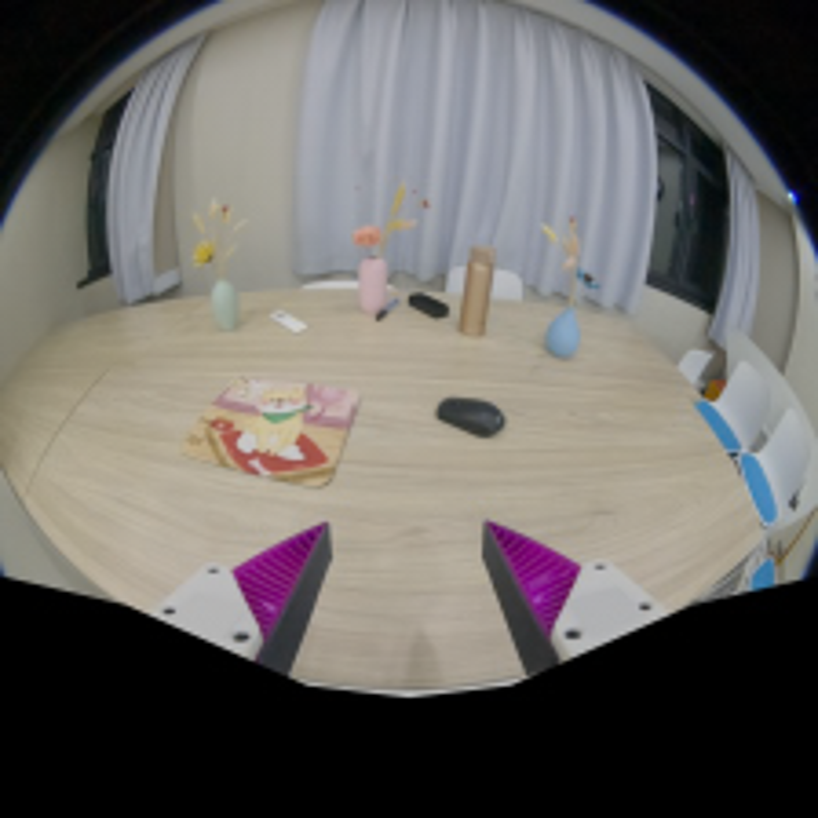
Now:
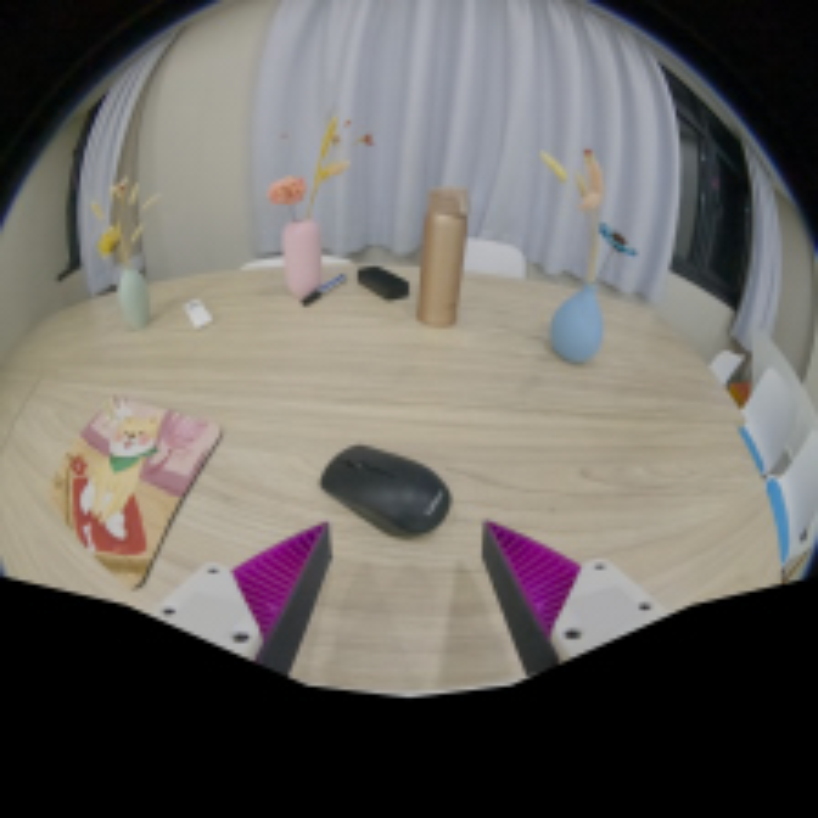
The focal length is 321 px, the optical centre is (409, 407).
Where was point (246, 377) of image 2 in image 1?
[360, 365]
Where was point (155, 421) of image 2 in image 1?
[299, 390]
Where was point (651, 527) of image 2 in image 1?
[615, 443]
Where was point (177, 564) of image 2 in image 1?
[359, 464]
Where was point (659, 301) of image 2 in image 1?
[635, 312]
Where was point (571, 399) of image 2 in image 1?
[560, 379]
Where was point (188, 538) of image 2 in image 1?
[360, 449]
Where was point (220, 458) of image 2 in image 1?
[366, 407]
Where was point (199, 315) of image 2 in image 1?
[292, 323]
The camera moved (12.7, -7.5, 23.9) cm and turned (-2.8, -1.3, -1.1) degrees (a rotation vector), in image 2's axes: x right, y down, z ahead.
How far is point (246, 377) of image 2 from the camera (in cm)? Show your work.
Same point in image 1: (360, 365)
Lens distortion: too large to triangulate
Depth: about 36.5 cm
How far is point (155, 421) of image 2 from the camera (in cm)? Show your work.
Same point in image 1: (299, 390)
Lens distortion: too large to triangulate
Depth: about 29.1 cm
